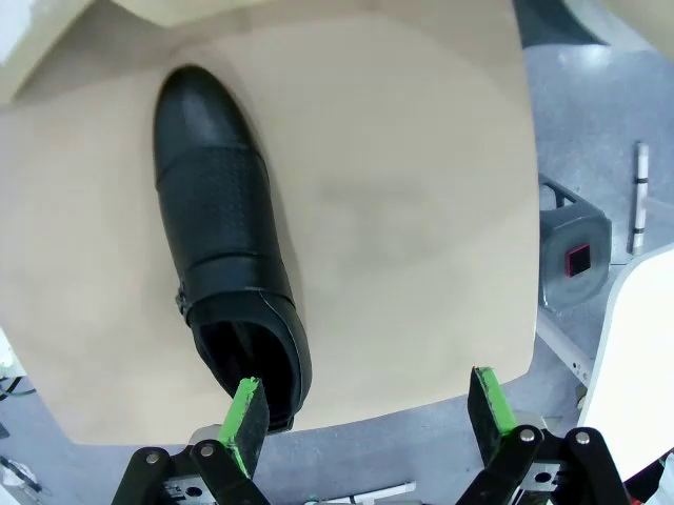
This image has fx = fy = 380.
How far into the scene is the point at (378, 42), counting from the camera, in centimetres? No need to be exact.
Approximately 26 centimetres.
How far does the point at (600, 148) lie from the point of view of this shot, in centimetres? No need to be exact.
Approximately 117 centimetres.
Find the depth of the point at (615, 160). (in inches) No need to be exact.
Approximately 47 inches.
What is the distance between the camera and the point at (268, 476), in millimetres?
Approximately 1662 millimetres.
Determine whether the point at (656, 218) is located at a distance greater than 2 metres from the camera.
Nope.
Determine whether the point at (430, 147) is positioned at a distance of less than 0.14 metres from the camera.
Nope.
